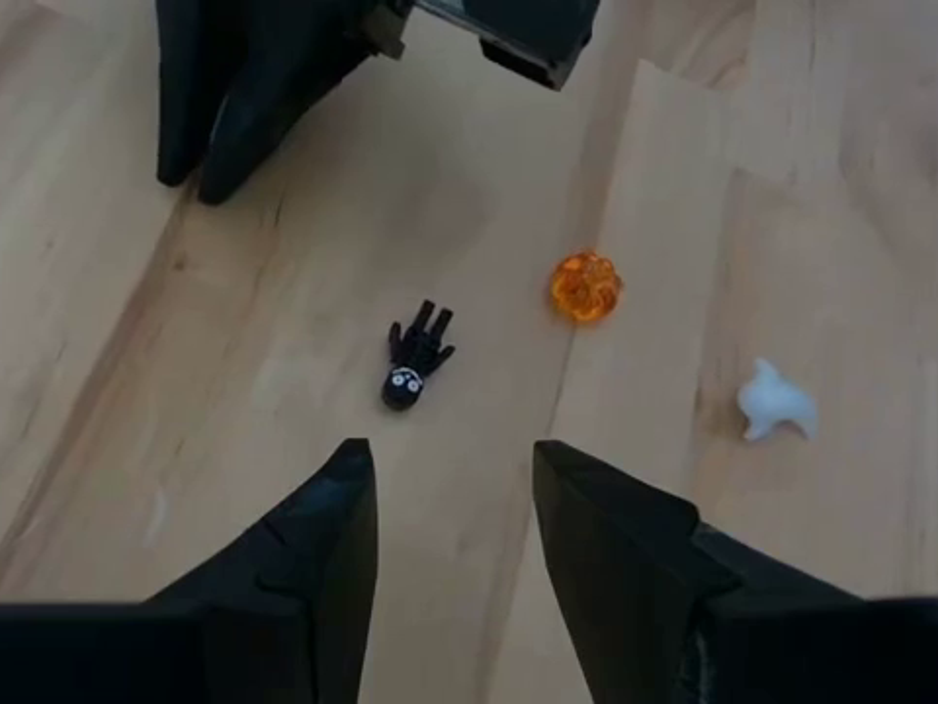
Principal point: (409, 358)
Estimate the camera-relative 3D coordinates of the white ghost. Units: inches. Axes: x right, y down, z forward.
(4.9, 0.6, 8.4)

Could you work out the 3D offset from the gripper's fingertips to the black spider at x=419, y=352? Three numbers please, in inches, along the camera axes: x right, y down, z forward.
(-0.3, -0.8, 3.5)

